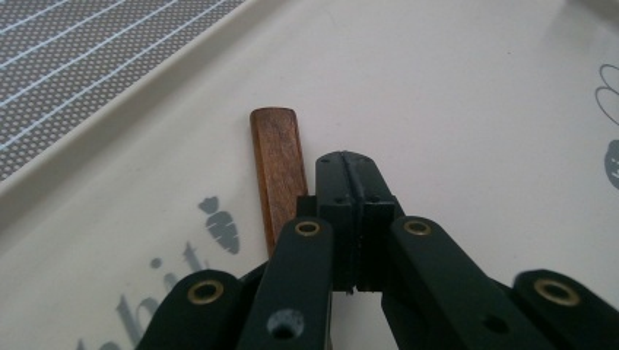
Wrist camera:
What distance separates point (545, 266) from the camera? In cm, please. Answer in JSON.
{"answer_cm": 12.5}
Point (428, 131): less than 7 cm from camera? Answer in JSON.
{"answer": false}
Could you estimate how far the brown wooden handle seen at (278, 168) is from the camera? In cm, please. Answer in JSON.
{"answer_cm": 10.7}
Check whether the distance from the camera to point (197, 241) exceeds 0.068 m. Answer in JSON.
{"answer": true}
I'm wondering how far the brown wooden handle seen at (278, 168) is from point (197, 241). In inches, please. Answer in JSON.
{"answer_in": 1.4}
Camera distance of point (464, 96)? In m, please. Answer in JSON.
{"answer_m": 0.152}
